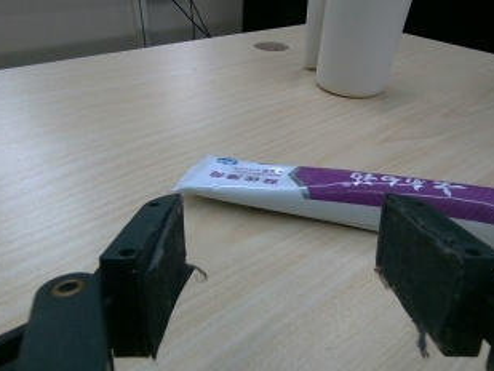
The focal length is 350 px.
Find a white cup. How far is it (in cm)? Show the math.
Pixel: (363, 23)
Edge pixels: (320, 41), (395, 50)
Size in the image = √((395 - 320)² + (50 - 41)²) = 76 px
Actual size ≈ 6.7 cm
Depth = focal length × actual size / size in the image = 350 × 6.7 / 76 = 30.9 cm
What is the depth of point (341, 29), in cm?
30.2
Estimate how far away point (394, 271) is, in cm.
9.5
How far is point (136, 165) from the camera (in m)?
0.228
